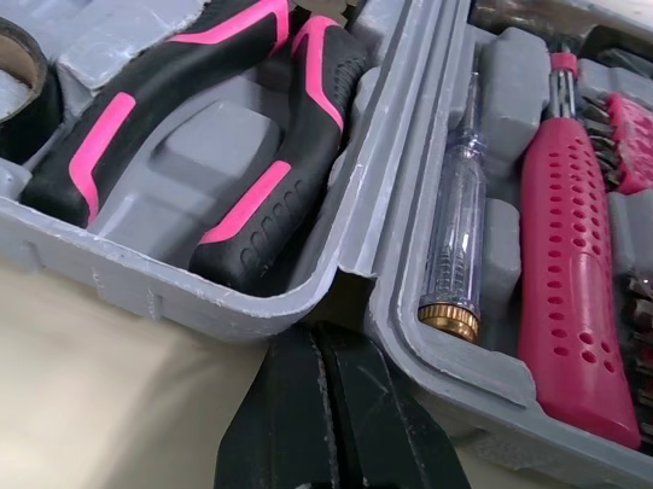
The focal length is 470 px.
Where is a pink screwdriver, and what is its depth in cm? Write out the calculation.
Pixel: (576, 242)
Opposite edges: (522, 262), (611, 249)
Size in pixels = sqrt((611 - 522)^2 + (262 - 249)^2) = 90 px
Actual size: about 2.2 cm
Depth = focal length * actual size / size in pixels = 470 * 2.2 / 90 = 11.5 cm
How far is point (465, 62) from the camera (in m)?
0.15
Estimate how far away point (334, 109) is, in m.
0.12
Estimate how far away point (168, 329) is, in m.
0.09
